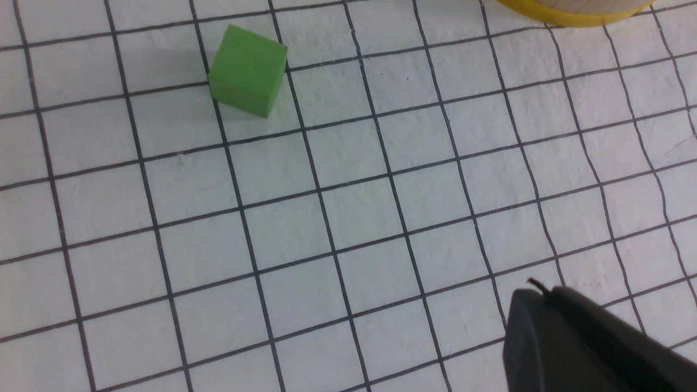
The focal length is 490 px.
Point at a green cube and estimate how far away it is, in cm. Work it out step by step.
Pixel: (245, 75)
Endpoints: (234, 106), (261, 36)
Size in the image = √((261 - 234)² + (106 - 36)²) = 75 px
Physical size ≈ 4.5 cm
Distance from the camera = focal length × physical size / size in the image = 490 × 4.5 / 75 = 29.4 cm
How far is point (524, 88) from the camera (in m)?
0.359
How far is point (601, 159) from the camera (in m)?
0.361
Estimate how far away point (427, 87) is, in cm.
34.1
